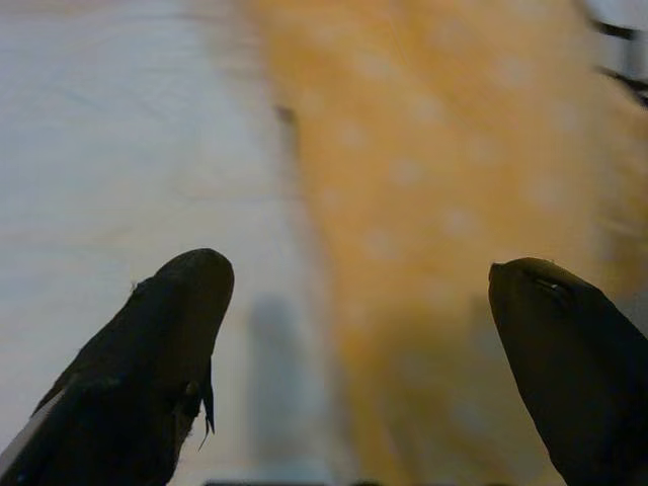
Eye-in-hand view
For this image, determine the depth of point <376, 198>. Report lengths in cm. approx. 14.5 cm
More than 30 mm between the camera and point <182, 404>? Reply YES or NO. YES
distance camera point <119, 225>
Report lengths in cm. approx. 19.6 cm
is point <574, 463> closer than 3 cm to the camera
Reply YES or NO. NO
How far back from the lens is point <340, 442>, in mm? approx. 154 mm
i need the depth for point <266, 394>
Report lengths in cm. approx. 16.3 cm
